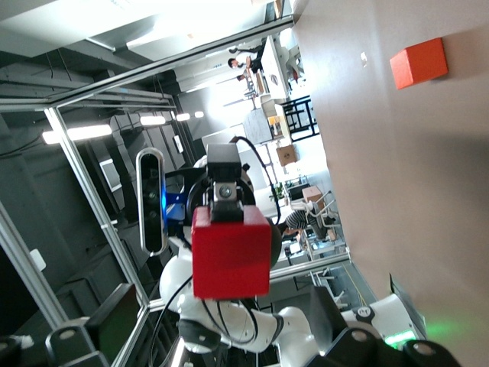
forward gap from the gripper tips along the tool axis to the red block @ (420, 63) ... 25.6 centimeters.
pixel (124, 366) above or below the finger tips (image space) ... Below.
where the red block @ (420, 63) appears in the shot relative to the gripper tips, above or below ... Above.
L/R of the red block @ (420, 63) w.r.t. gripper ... Right.
